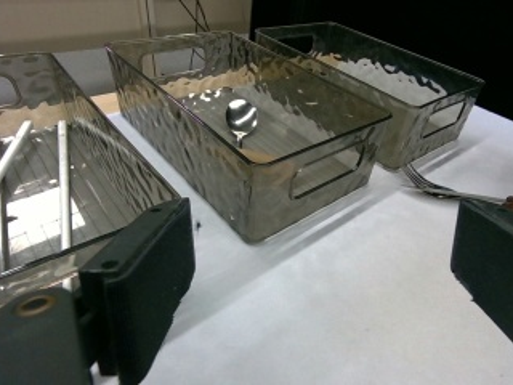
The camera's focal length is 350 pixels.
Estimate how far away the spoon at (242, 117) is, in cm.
38.8
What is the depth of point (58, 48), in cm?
137.2
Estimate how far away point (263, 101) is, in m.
0.438
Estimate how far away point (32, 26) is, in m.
1.286
